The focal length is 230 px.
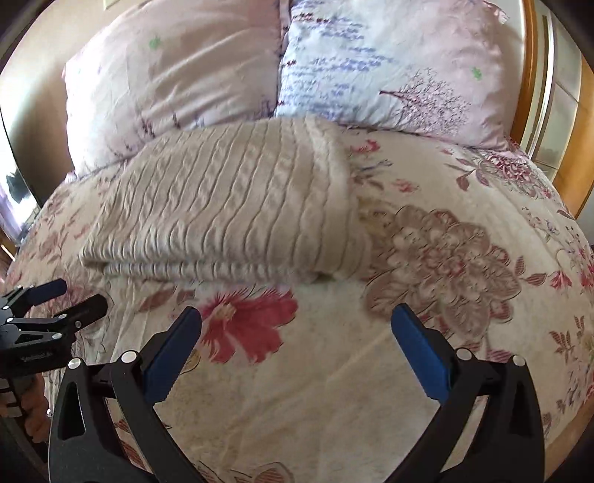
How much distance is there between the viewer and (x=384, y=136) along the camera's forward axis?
29.0 centimetres

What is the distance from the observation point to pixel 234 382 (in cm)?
10.5

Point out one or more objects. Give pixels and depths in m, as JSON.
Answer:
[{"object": "bedspread", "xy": [446, 260], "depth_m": 0.147}]

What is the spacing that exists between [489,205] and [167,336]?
0.30 meters

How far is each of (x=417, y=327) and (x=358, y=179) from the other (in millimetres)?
173

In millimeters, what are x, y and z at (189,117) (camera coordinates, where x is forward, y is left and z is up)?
(302, 172, 199)

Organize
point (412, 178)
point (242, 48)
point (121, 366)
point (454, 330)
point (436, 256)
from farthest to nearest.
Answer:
point (242, 48), point (412, 178), point (436, 256), point (454, 330), point (121, 366)

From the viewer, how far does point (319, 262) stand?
12.3 centimetres

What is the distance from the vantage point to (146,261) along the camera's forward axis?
140 millimetres

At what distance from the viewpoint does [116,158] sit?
32.9 centimetres

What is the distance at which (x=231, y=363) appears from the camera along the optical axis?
0.11 metres

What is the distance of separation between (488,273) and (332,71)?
301 mm

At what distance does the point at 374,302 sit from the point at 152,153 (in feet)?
0.86

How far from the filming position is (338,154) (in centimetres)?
17.1

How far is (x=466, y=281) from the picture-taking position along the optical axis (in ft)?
0.44

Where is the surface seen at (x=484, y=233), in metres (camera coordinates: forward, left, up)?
(0.160, -0.176, 0.008)

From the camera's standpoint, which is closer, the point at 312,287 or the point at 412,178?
the point at 312,287

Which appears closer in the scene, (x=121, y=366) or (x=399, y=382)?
(x=121, y=366)
